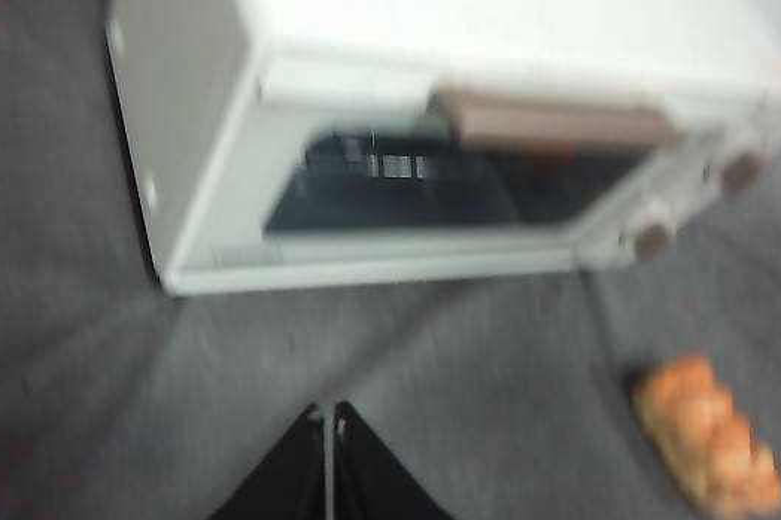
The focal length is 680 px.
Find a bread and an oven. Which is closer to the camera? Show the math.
Bread: at (710, 441), depth ≈ 43.2 cm
Oven: at (438, 99), depth ≈ 27.5 cm
Depths: 27.5 < 43.2
Closer to the camera: oven
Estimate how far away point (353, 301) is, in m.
0.440
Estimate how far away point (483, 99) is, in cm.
27.6
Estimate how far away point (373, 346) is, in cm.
42.5
